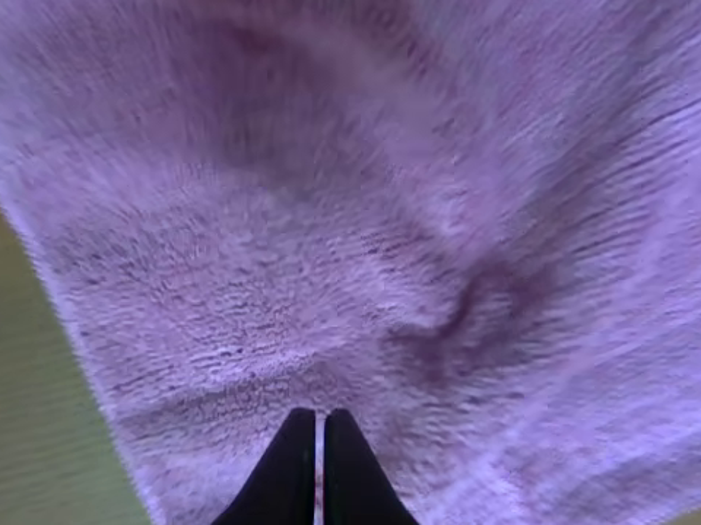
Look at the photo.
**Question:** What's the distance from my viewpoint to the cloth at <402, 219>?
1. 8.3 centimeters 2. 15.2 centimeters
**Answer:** 2

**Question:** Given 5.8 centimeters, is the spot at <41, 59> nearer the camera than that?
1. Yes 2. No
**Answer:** 2

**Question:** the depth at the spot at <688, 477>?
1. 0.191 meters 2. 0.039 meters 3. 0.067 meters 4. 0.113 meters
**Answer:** 1

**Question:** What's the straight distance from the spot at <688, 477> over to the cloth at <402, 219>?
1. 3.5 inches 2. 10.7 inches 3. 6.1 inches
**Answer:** 3

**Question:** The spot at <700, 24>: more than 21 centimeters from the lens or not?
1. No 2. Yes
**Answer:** 1

